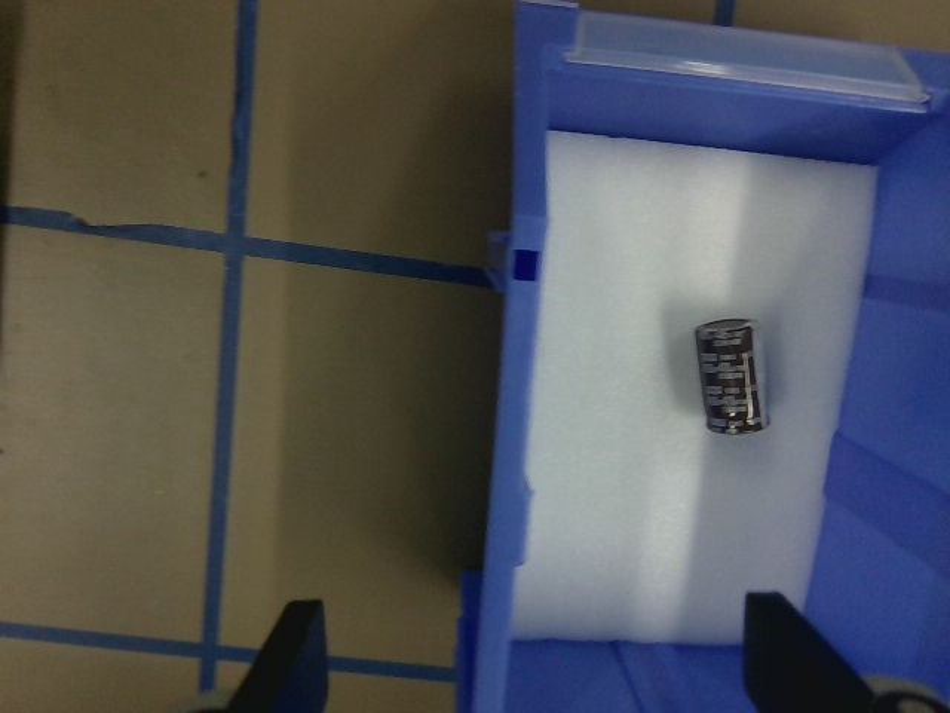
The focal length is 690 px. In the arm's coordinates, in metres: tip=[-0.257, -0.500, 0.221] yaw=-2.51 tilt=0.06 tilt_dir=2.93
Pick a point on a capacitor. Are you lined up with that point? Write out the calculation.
Capacitor: at (728, 342)
Spot straight below the gripper: (503, 488)
Error right in the image ≈ 0.122 m
Error up in the image ≈ 0.038 m
Image right, in the arm's axes = (cos(yaw), sin(yaw)) = (cos(-2.51), sin(-2.51)) = (-0.807, -0.590)
Image up, in the arm's axes = (-sin(yaw), cos(yaw)) = (0.590, -0.807)
Move = error right · image right + error up · image up = 0.122 · (-0.807, -0.590) + 0.038 · (0.590, -0.807) = (-0.076, -0.103) m
New position = tip + move = (-0.257, -0.500) + (-0.076, -0.103) = (-0.333, -0.603) m
Distance to move = √((-0.076)² + (-0.103)²) = 0.128 m
Lined up (within 0.02 m)? 0.128 ≥ 0.02, so no
